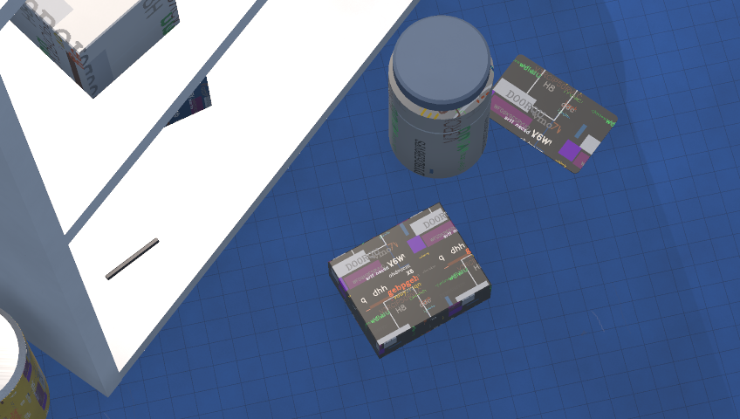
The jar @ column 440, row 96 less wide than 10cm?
Yes.
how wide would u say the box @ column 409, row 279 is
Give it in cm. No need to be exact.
9
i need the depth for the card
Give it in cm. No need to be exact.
154
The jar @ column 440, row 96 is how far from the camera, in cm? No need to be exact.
141
